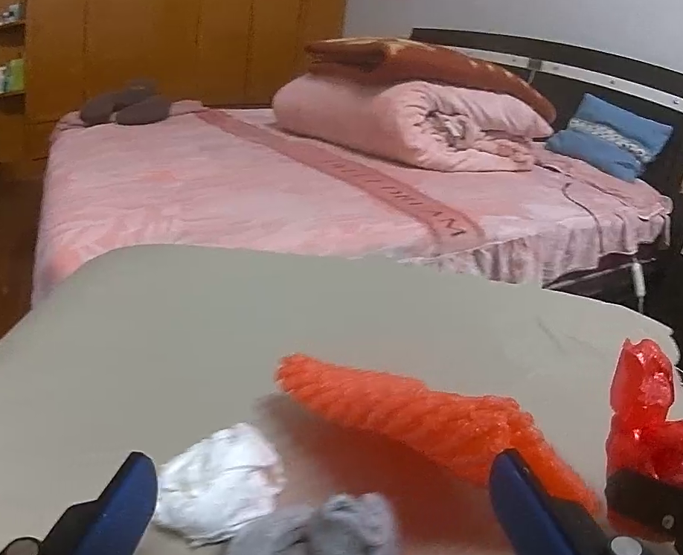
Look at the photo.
How far would I have to move to get from the point at 42,65 to the point at 484,242 in a straight line, in centimeters?
285.1 centimetres.
How far would I have to move to get from the point at 460,201 to the point at 191,217 in a straight line, in centimeters?
55.4 centimetres.
How far would I have to move to get from the point at 236,463 to the point at 239,553 in a straight line, in centimeters?
3.6 centimetres.
Am I right that the point at 42,65 is closer to the camera than the point at 484,242, or not? Return a boolean.
False
depth from camera for the point at 460,201
(Unit: centimeters)
93.5 centimetres.
